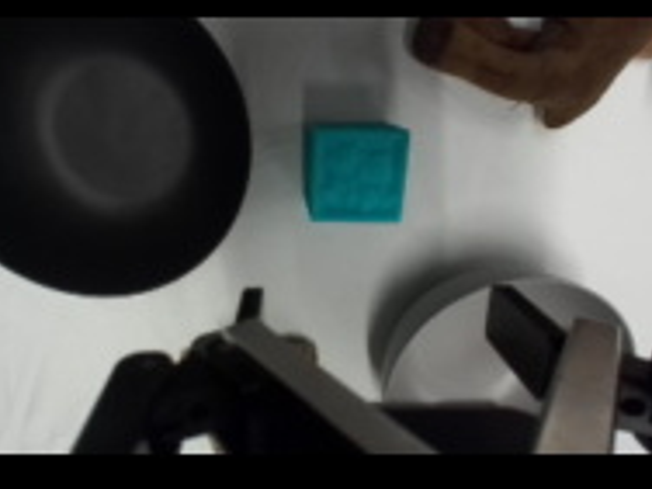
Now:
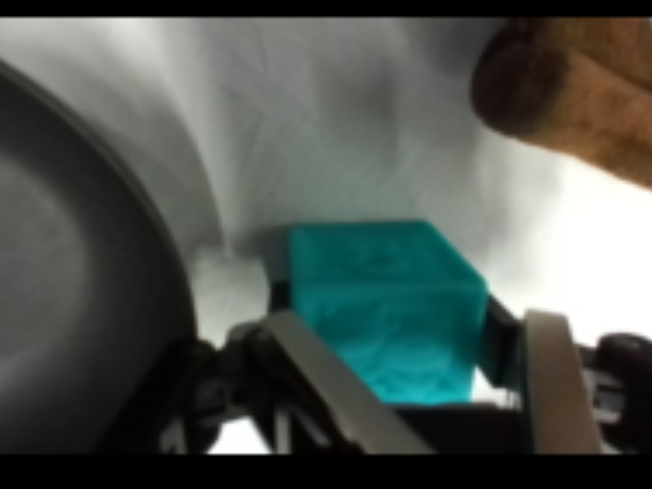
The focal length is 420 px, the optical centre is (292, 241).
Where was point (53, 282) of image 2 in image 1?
[171, 152]
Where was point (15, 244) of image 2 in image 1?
[152, 126]
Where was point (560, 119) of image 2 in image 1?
[451, 55]
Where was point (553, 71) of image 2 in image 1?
[447, 30]
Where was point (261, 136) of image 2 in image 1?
[299, 67]
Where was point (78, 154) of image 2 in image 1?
[198, 71]
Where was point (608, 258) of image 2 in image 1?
[493, 150]
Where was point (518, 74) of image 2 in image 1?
[432, 32]
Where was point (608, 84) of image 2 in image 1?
[473, 38]
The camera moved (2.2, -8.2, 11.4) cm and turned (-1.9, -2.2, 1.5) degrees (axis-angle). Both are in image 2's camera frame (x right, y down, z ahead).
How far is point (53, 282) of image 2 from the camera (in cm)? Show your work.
Match in image 1: (171, 152)
Lens distortion: small
With the camera's turn undone = (171, 152) rotated by (1.9, 2.2, -1.5) degrees = (185, 141)
Parallax in y = 141 - 282 = -141 px
Pixels from centre = 141 - 241 = -100 px
Depth = (focal length * move down - pixels from centre * move ahead) / parallax = (420 * (-8.2) - (-100) * 11.4) / (-141) = (-3444 - (-1140)) / (-141) = -2304 / (-141) = 16.3 cm
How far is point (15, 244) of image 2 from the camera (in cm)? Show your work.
Match in image 1: (152, 126)
Lens distortion: small
With the camera's turn undone = (152, 126) rotated by (1.9, 2.2, -1.5) degrees = (165, 116)
Parallax in x = 165 - 15 = 150 px
Pixels from centre = 165 - 292 = -127 px
Depth = (focal length * move right - pixels from centre * move ahead) / parallax = (420 * 2.2 - (-127) * 11.4) / 150 = (924 - (-1447.8)) / 150 = 2371.8 / 150 = 15.8 cm
